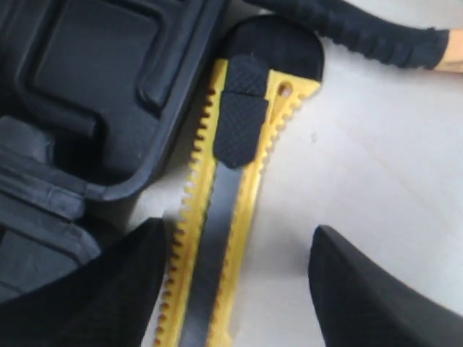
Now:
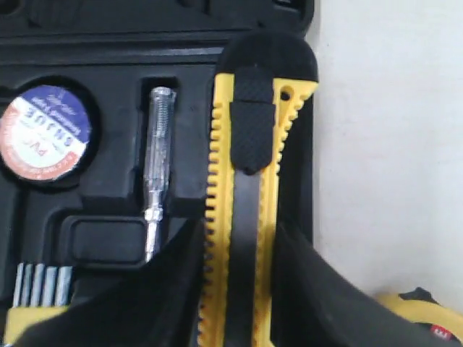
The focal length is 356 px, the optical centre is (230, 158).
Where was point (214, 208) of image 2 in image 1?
moved
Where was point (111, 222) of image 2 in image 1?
out of view
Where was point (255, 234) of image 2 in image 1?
moved
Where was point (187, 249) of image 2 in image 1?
on the gripper
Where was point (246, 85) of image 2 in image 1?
moved
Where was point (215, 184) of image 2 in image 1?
moved
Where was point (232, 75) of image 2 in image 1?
moved
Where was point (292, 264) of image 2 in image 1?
on the gripper
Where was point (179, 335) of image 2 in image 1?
on the gripper
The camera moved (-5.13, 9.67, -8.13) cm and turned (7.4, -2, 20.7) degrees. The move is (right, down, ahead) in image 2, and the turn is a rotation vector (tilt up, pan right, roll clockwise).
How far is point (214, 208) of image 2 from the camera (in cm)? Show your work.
Same point in image 1: it moved, so can't triangulate
Depth ≈ 11.2 cm
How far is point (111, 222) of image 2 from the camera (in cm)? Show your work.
Same point in image 1: out of view, so can't triangulate
Depth ≈ 19.3 cm
